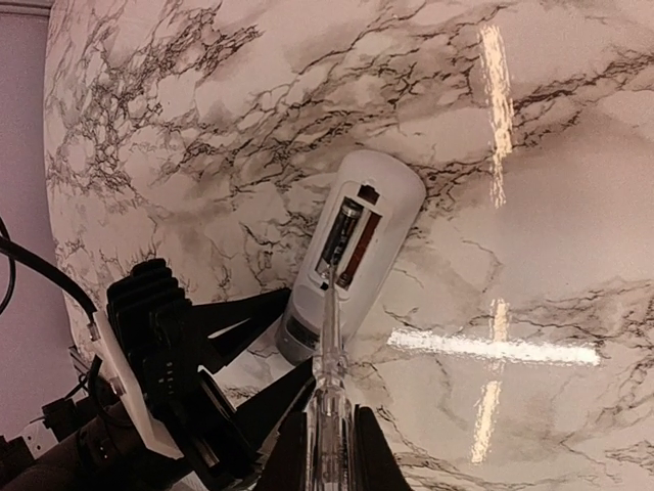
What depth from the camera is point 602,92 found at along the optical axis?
0.114m

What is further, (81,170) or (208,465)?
(81,170)

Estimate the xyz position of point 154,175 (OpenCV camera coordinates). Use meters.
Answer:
(-0.149, -0.061, 0.292)

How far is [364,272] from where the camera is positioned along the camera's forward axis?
0.178 metres

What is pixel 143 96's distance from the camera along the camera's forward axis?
0.286m

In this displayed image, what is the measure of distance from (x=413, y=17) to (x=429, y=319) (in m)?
0.162

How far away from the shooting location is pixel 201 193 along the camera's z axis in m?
0.260

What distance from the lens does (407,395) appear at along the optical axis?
197 millimetres

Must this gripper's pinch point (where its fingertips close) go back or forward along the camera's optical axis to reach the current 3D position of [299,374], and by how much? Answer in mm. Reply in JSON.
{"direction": "forward", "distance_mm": 74}

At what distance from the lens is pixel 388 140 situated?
0.579ft

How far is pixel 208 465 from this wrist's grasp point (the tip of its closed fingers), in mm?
83

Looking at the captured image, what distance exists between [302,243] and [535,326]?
0.143 metres

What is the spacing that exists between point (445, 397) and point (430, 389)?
0.033 ft

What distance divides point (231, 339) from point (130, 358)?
12.7 centimetres

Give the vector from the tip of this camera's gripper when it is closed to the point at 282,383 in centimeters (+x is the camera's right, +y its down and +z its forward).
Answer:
(-2.0, 1.7, 6.9)

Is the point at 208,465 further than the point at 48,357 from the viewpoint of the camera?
No

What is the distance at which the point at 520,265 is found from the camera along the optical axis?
152 mm

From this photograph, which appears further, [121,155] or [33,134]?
[33,134]

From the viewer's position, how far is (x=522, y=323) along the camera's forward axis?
15.5cm

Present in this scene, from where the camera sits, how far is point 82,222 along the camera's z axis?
414 millimetres

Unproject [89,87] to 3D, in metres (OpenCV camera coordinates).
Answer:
(-0.292, -0.197, 0.353)

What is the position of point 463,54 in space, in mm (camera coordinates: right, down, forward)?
(71, -92, 146)

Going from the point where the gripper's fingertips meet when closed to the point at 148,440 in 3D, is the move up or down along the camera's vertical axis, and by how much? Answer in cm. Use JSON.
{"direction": "down", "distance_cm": 3.2}

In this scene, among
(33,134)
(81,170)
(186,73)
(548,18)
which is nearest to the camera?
(548,18)

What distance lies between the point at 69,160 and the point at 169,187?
276mm

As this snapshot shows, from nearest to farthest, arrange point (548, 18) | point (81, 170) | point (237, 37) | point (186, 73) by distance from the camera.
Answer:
point (548, 18) < point (237, 37) < point (186, 73) < point (81, 170)

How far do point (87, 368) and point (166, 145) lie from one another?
530 mm
